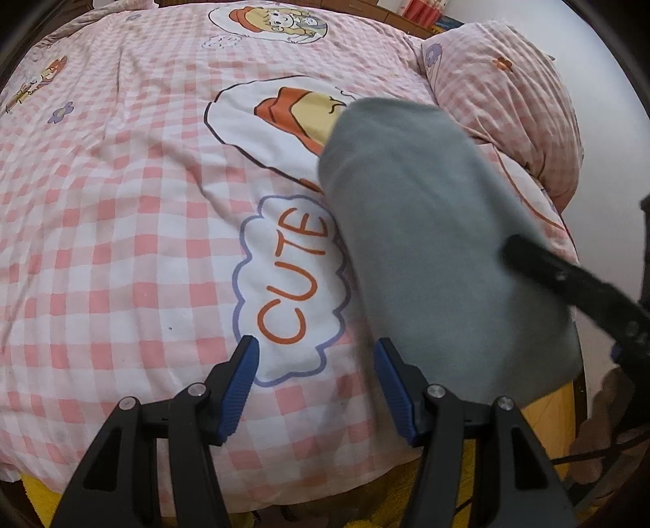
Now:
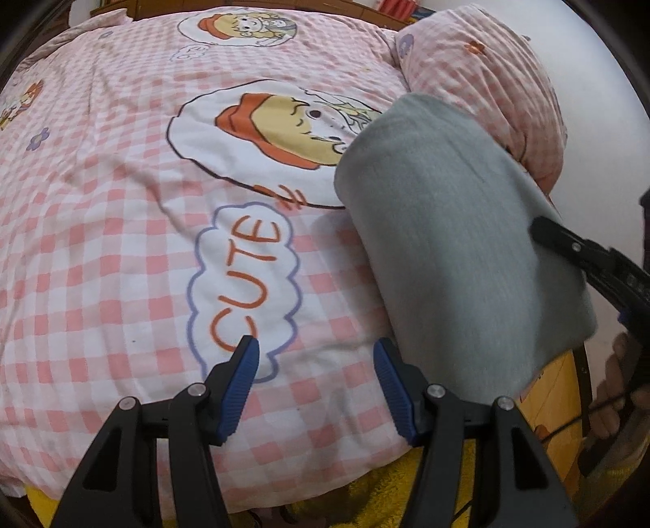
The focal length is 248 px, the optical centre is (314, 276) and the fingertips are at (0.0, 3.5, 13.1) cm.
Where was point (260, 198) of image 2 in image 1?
[306, 192]
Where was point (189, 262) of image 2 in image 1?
[233, 249]
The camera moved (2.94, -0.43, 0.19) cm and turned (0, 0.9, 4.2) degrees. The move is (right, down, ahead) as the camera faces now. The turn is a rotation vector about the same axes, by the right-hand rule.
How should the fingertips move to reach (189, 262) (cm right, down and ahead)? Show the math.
Match in image 1: (233, 249)
Lens distortion: too large to triangulate
Estimated depth ≈ 15.6 cm
Right of the camera ≈ -8.7 cm
Down from the camera ≈ -1.0 cm
From the fingertips = (right, down, depth) − fingertips = (-8.7, -1.0, 15.6) − (0.0, 3.5, 13.1) = (-8.7, -4.5, 2.5) cm
Between the fingers? no
